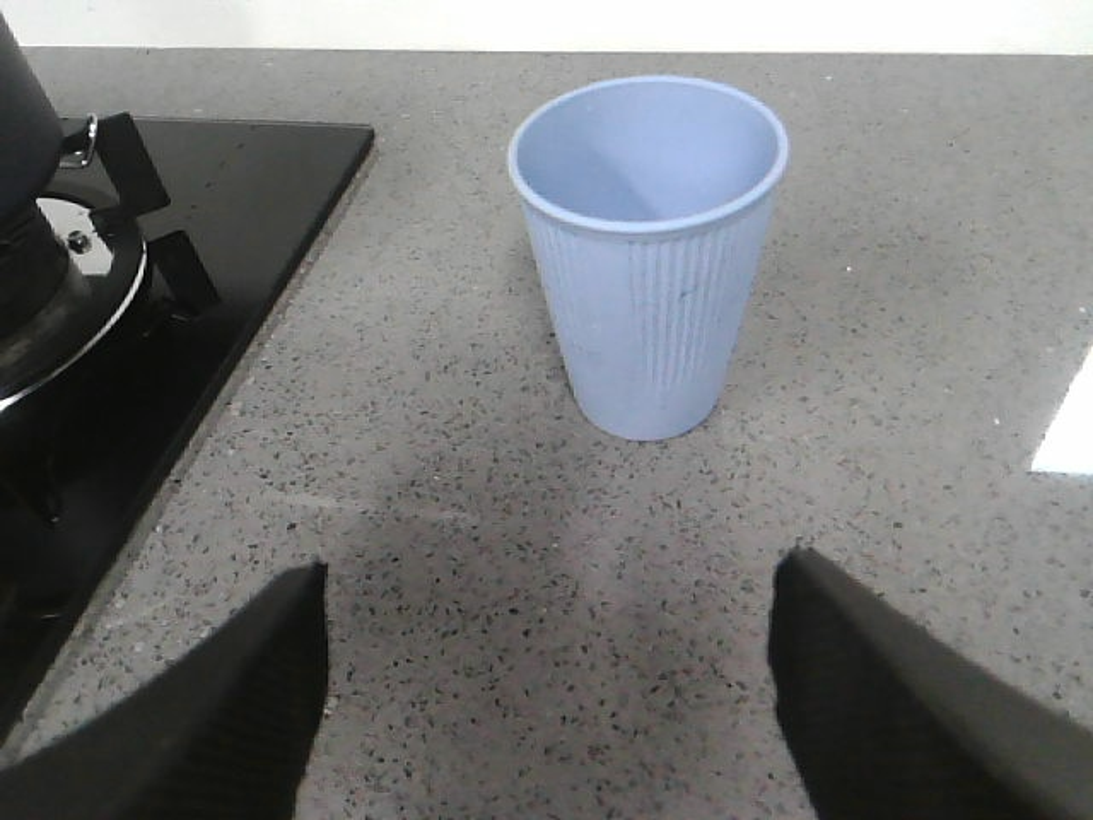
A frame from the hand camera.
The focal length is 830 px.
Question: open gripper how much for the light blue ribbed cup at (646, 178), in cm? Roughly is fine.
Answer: 7 centimeters

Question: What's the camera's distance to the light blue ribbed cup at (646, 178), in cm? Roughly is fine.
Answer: 29 centimeters

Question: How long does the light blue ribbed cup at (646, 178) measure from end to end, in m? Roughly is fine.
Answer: 0.11 meters

